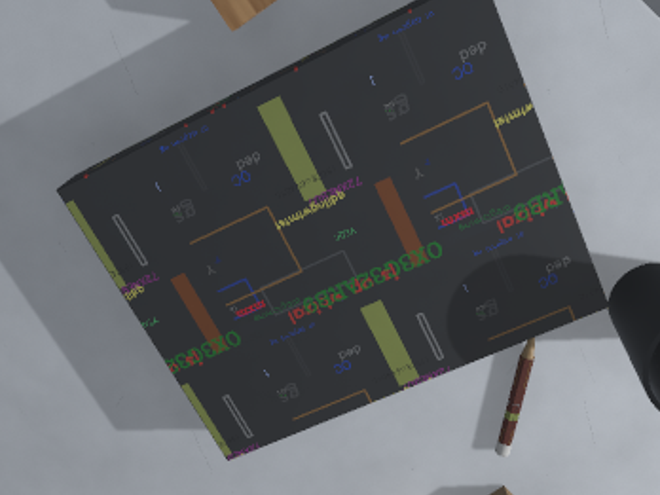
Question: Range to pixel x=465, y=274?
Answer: Roughly 39.6 cm.

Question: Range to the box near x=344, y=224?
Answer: Roughly 38.6 cm.

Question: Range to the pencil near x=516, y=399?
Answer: Roughly 45.3 cm.

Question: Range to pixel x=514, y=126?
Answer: Roughly 36.9 cm.

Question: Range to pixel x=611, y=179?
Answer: Roughly 41.5 cm.

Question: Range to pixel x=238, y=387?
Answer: Roughly 42.0 cm.

